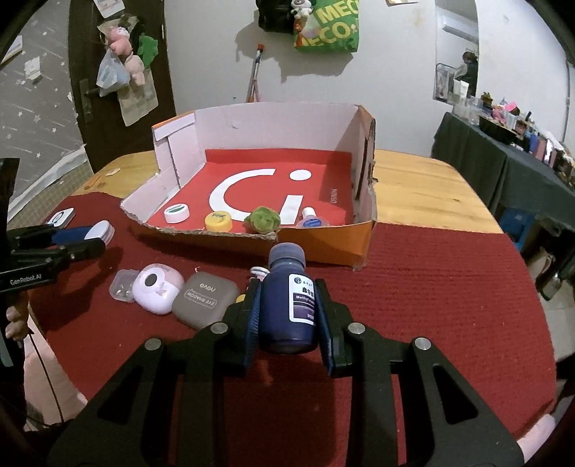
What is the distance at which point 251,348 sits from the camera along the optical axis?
0.248ft

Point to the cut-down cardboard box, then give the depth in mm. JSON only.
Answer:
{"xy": [323, 244], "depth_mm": 170}

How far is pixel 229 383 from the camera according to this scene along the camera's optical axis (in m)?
0.12

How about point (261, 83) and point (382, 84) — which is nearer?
point (382, 84)

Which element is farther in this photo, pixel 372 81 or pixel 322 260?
pixel 372 81

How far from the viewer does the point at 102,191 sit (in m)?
0.38

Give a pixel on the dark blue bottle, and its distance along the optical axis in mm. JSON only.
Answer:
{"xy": [288, 295], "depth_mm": 98}

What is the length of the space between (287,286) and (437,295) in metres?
0.15

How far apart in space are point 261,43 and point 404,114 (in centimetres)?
94.0

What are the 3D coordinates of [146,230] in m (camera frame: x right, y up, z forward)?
(-0.154, -0.002, 0.210)

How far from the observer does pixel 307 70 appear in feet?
3.38

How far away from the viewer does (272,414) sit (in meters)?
0.10

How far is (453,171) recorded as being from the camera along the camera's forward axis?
0.37m

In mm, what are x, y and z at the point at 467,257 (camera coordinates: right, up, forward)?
(208, -32, 190)

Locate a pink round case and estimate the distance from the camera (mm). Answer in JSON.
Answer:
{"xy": [156, 289], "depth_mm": 156}

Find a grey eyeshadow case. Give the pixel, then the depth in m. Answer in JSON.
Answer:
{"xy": [205, 300], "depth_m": 0.155}

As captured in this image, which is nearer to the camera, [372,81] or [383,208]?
[383,208]

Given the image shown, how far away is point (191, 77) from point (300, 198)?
5.023 feet

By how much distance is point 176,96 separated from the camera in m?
1.31

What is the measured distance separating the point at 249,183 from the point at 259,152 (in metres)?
0.07

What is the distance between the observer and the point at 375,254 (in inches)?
8.11
